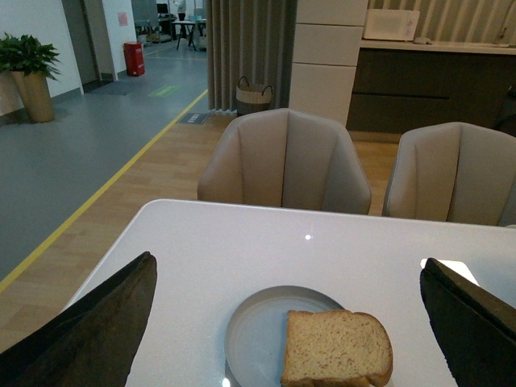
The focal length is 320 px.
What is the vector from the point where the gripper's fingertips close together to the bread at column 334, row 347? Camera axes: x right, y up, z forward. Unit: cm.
(9.4, -17.9, 32.7)
